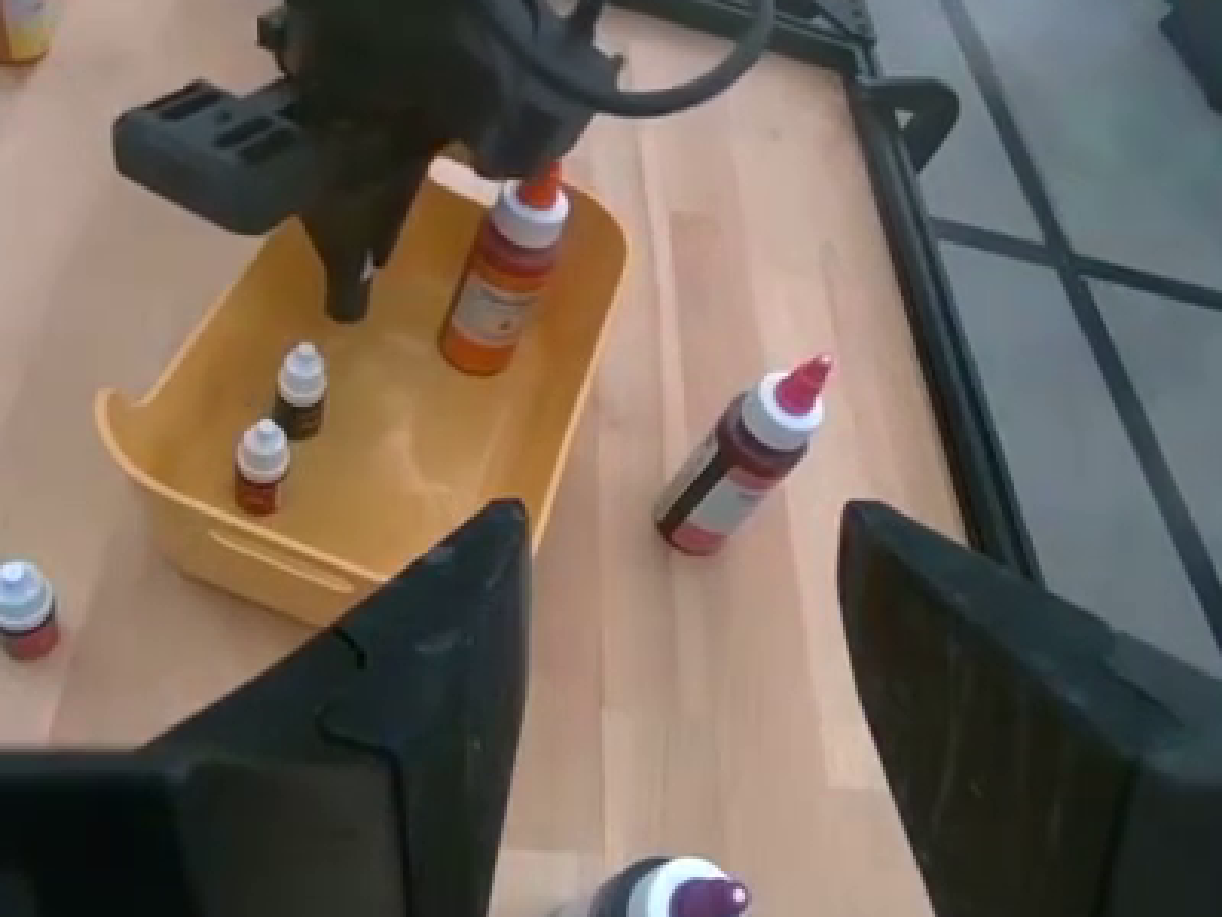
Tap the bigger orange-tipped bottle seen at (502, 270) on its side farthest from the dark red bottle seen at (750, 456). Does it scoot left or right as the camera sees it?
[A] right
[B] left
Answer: A
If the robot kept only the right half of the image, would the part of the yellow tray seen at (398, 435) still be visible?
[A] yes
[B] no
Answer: B
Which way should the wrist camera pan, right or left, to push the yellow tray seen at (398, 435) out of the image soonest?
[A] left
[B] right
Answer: B
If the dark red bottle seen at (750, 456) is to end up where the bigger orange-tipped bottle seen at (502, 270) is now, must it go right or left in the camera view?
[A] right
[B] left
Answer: B
